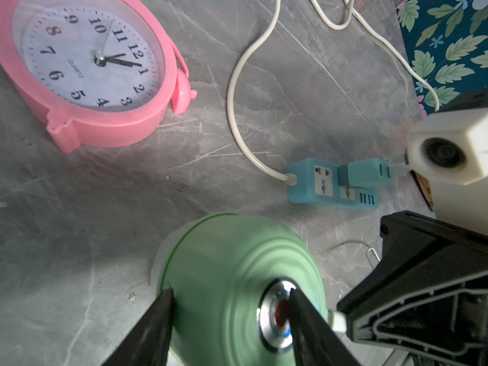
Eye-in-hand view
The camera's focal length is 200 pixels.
In this picture, the pink alarm clock is left of the gripper or right?
Options: right | left
-> left
Going by the picture from the wrist, should the gripper shift up or shift down to point at the pink alarm clock?
Options: up | down
-> up
How far forward along the gripper's axis does the pink alarm clock sit relative to the gripper's fingertips?
Options: 1.1 inches | 6.1 inches | 1.9 inches | 3.4 inches
-> 3.4 inches
